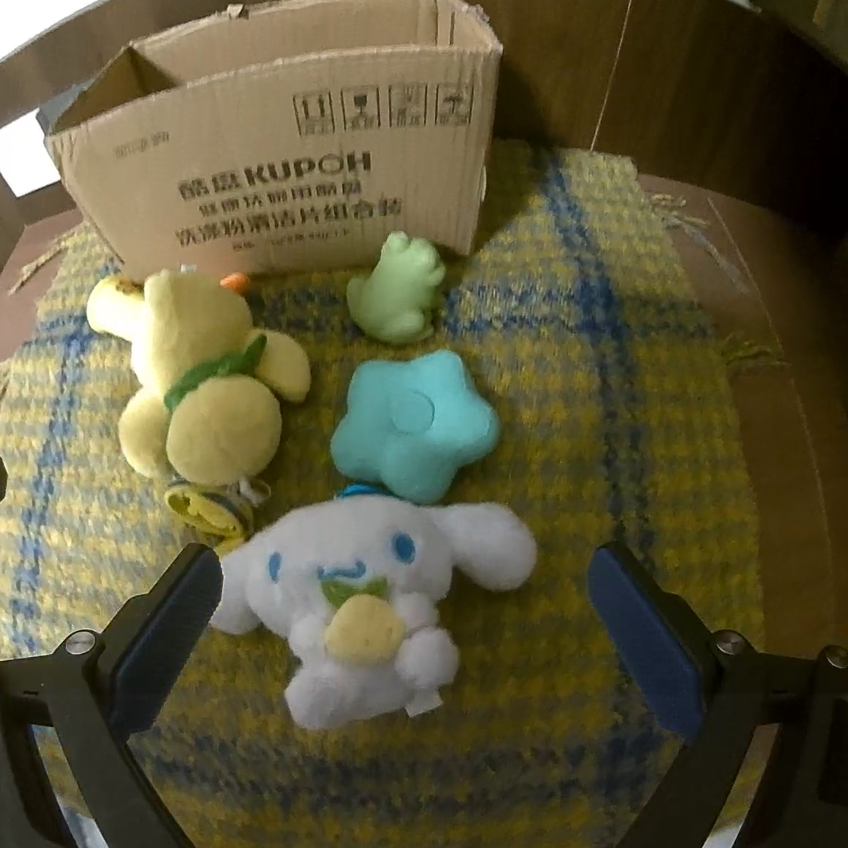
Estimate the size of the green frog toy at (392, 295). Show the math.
Actual size ≈ 6.1 cm
Edges: (383, 342), (406, 234)
Size in the image = sqrt((406 - 383)^2 + (342 - 234)^2) = 110 px
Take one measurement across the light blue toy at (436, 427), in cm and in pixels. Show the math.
Actual size ≈ 7.5 cm
Edges: (348, 394), (491, 449)
Size in the image = sqrt((491 - 348)^2 + (449 - 394)^2) = 153 px
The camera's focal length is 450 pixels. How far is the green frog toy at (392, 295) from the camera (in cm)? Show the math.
Distance from the camera = focal length * actual size / size in the image = 450 * 6.1 / 110 = 25.0 cm
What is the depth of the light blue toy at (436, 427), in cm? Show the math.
Distance from the camera = focal length * actual size / size in the image = 450 * 7.5 / 153 = 22.1 cm
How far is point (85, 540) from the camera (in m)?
0.21
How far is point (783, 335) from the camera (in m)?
0.26
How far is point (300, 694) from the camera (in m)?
0.14
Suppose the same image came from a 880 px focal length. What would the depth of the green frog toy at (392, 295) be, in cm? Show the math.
Distance from the camera = focal length * actual size / size in the image = 880 * 6.1 / 110 = 48.8 cm
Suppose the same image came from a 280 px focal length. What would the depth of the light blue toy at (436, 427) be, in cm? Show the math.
Distance from the camera = focal length * actual size / size in the image = 280 * 7.5 / 153 = 13.7 cm
